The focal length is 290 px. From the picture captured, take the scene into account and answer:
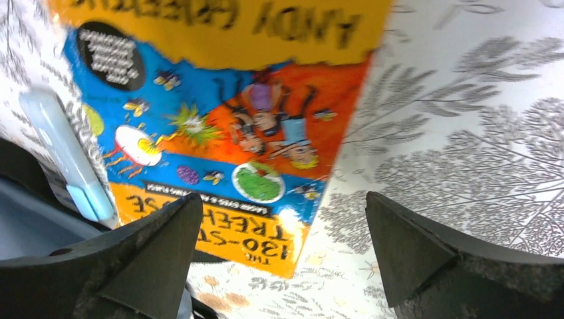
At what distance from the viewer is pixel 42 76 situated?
179mm

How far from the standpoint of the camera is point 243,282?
281mm

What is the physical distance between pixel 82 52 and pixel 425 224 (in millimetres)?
157

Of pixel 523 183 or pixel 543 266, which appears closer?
pixel 543 266

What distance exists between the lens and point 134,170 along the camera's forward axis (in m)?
0.17

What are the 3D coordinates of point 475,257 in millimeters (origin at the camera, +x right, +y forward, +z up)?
(44, 66, -22)

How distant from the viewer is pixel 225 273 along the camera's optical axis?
27.9 centimetres

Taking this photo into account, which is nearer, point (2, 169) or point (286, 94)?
point (286, 94)

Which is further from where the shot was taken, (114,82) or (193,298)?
(193,298)

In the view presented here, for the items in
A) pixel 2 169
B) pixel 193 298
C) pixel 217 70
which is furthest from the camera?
pixel 193 298

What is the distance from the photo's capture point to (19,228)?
0.23 m

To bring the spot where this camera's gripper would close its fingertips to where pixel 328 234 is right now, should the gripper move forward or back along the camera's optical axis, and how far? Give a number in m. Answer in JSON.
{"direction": "forward", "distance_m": 0.048}

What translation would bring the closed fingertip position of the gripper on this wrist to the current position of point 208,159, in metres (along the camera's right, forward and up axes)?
(-0.039, 0.001, 0.020)

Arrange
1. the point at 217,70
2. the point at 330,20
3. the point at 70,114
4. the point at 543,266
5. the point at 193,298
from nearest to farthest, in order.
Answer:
the point at 543,266 → the point at 330,20 → the point at 217,70 → the point at 70,114 → the point at 193,298

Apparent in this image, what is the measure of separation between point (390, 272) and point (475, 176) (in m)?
0.07

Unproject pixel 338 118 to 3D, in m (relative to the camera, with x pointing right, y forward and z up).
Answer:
(0.021, 0.115, 0.018)

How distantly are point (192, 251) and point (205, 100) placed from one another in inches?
2.77

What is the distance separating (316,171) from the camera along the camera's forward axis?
0.14 meters

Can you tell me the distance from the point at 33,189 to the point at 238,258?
0.18 meters

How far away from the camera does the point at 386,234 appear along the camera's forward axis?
0.393 feet

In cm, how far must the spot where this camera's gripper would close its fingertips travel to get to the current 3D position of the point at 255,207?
2.3

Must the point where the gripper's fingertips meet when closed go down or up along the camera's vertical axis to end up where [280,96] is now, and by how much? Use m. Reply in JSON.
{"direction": "up", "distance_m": 0.045}

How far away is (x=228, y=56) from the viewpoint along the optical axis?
0.11 metres

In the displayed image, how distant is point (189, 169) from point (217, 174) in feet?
0.06

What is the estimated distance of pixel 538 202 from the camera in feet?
0.45

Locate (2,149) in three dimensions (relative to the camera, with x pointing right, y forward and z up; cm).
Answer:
(-23.0, 23.2, 1.1)

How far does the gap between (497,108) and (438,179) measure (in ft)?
0.14
